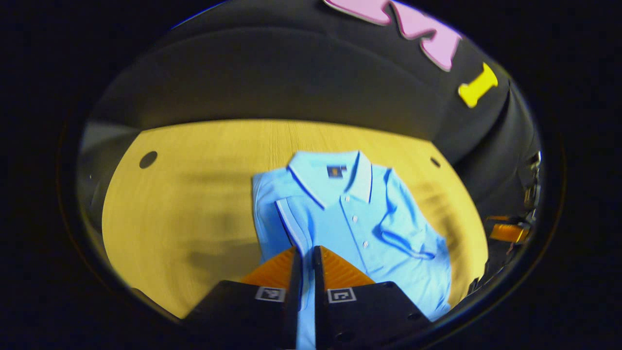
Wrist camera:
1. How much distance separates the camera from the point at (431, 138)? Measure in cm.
47.7 centimetres
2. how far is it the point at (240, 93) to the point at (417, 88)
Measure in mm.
392 millimetres
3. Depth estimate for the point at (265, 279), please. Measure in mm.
76 millimetres
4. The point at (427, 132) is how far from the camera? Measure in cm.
43.1 centimetres
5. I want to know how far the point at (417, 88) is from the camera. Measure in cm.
24.4 centimetres
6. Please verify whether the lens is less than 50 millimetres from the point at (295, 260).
no
